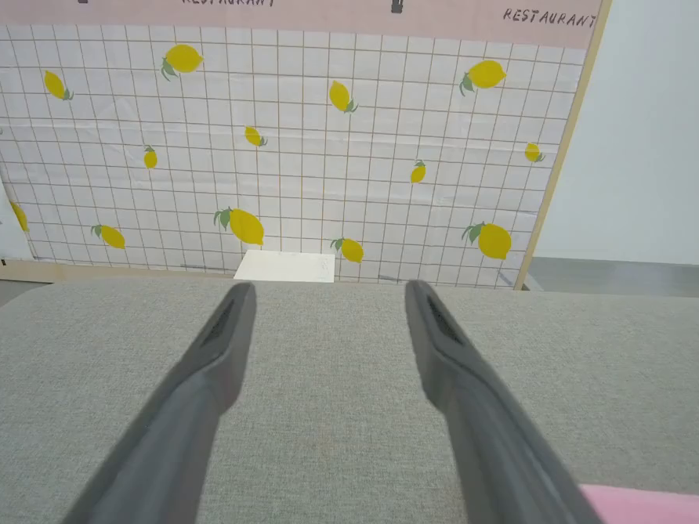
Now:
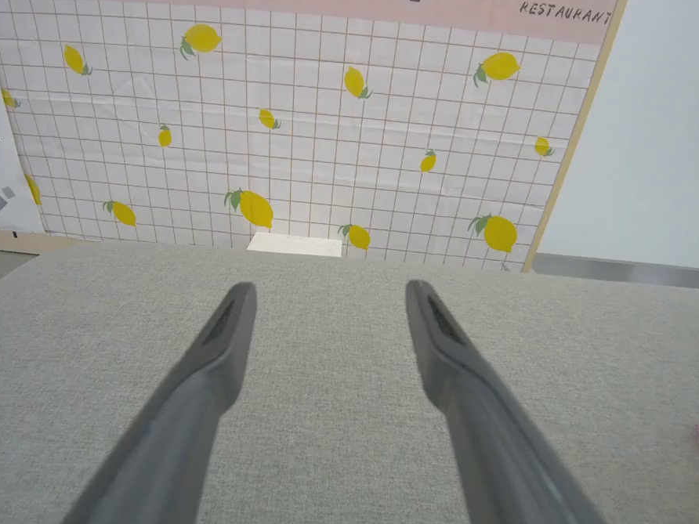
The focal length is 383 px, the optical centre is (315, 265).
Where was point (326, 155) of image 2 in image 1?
[314, 170]
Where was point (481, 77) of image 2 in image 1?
[467, 86]
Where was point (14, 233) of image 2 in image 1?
[2, 261]
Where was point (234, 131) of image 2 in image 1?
[220, 150]
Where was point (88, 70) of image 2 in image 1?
[69, 95]
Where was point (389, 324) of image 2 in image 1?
[380, 362]
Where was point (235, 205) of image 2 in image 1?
[225, 224]
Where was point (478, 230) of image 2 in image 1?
[472, 239]
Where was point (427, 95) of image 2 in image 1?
[414, 106]
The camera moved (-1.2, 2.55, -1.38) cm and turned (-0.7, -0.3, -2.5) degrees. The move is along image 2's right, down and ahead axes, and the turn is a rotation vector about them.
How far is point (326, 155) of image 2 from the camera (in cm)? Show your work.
In image 1: (314, 170)
Lens distortion: small
Without the rotation = (314, 170) rotated by (0.7, 0.3, 2.5) degrees = (320, 165)
Disparity in y = 165 − 155 = 10 px
Pixels from centre = 165 − 265 = -100 px
Depth = (focal length × move down − pixels from centre × move ahead) ÷ disparity = (383 × 2.55 − (-100) × (-1.38)) ÷ 10 = (976.65 − 138) ÷ 10 = 838.65 ÷ 10 = 83.9 cm
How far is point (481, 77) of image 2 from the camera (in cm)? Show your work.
In image 1: (467, 86)
Lens distortion: small
Without the rotation = (467, 86) rotated by (0.7, 0.3, 2.5) degrees = (478, 87)
Disparity in y = 87 − 77 = 10 px
Pixels from centre = 87 − 265 = -178 px
Depth = (focal length × move down − pixels from centre × move ahead) ÷ disparity = (383 × 2.55 − (-178) × (-1.38)) ÷ 10 = (976.65 − 245.64) ÷ 10 = 731.01 ÷ 10 = 73.1 cm
